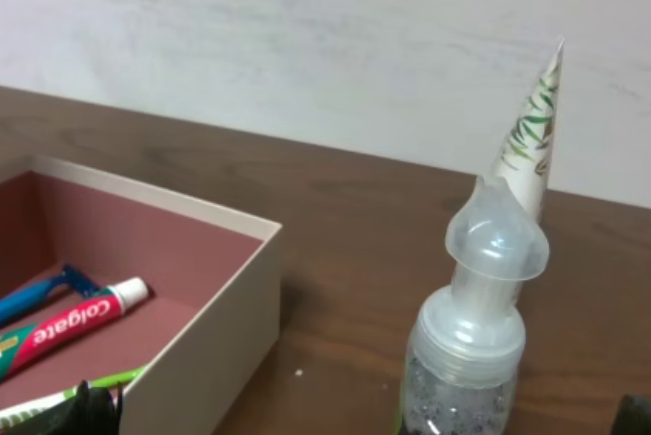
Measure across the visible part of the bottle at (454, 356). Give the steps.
Real size ≈ 3.9 cm
Opposite edges: (409, 345), (516, 371)
Apparent size = √((516 - 409)² + (371 - 345)²) = 110 px
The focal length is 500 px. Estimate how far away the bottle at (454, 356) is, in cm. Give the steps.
Distance from the camera = focal length × real size / apparent size = 500 × 3.9 / 110 = 17.7 cm
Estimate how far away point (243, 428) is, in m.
0.29
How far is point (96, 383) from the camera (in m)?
0.29
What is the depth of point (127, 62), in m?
0.61
